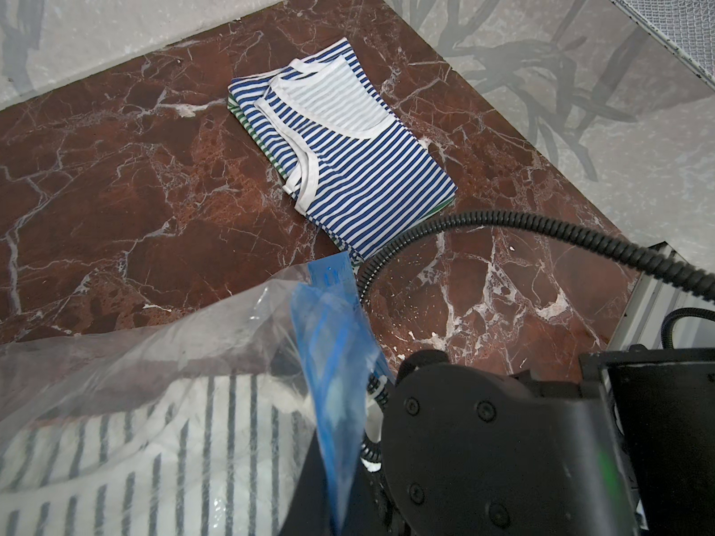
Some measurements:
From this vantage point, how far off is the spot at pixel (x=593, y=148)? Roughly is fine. ~0.55 m
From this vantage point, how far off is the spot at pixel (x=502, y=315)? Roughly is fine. ~0.42 m
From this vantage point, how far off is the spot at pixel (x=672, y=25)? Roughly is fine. ~0.41 m
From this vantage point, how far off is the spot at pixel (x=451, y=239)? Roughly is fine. ~0.43 m
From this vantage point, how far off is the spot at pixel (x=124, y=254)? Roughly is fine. ~0.30 m
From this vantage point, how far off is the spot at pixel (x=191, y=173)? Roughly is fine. ~0.35 m
